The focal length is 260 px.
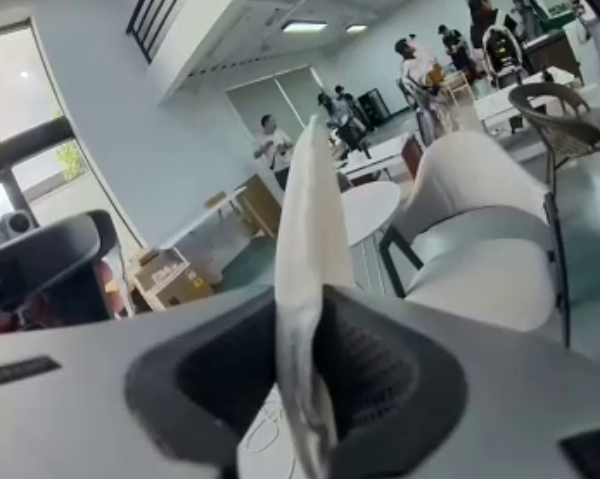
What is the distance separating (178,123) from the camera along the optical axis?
121.11 inches

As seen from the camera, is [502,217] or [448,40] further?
[448,40]

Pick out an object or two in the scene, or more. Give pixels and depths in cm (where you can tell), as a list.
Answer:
- chair (479,220): 78.8 cm
- cushion (306,220)

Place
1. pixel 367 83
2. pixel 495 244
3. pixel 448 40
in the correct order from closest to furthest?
pixel 495 244
pixel 448 40
pixel 367 83

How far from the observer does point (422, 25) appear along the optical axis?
3992 mm

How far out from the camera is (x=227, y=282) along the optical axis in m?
2.981

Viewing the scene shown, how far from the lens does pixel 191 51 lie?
207.4 cm

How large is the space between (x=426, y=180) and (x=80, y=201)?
11.583ft

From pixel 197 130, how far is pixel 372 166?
255.7 cm

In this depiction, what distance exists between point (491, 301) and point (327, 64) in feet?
21.356

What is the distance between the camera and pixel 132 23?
230.2cm

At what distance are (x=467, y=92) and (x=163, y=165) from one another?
5.295 metres

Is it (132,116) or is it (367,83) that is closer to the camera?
(132,116)

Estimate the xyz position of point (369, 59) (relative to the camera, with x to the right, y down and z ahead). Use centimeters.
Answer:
(159.4, -388.3, 470.1)

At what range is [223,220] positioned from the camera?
3291 mm

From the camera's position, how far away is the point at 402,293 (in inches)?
31.89

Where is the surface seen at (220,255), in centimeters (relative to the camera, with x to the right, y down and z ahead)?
(-97.6, 21.6, 323.3)

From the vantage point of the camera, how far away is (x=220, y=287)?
2949mm
